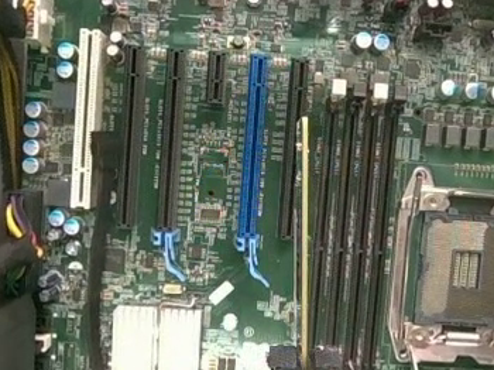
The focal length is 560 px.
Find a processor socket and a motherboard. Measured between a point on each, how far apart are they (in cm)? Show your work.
Processor socket: pixel (469, 271), depth ≈ 29.0 cm
Motherboard: pixel (202, 172), depth ≈ 28.2 cm
Difference across the image ≈ 14.8 cm
Depth difference = 29.0 - 28.2 = 0.8 cm
Straight-line distance = sqrt(difference across the image^2 + depth difference^2) = sqrt(14.8^2 + 0.8^2) = 14.8 cm
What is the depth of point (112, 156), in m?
0.262
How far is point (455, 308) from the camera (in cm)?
29.0
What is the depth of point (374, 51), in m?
0.280
